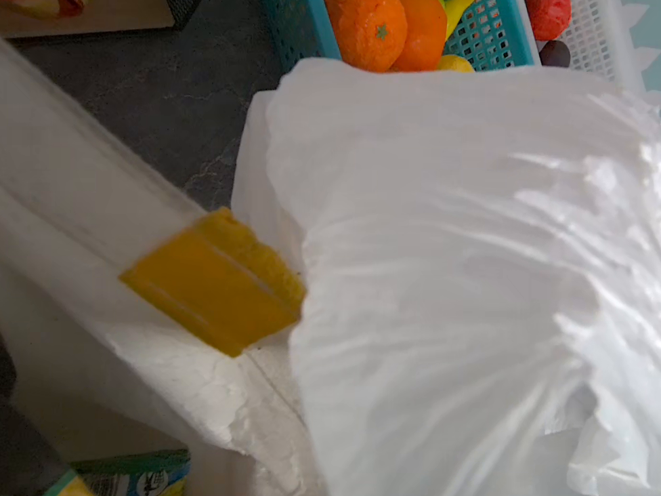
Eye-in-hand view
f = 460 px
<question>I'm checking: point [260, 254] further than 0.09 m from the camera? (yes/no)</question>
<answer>yes</answer>
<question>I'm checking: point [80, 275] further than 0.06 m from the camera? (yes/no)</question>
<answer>yes</answer>
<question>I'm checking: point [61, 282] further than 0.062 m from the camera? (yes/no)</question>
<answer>yes</answer>
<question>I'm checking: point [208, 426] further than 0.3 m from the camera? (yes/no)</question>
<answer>no</answer>
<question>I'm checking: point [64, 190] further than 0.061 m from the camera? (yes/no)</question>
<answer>yes</answer>
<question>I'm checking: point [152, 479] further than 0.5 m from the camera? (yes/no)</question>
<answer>no</answer>
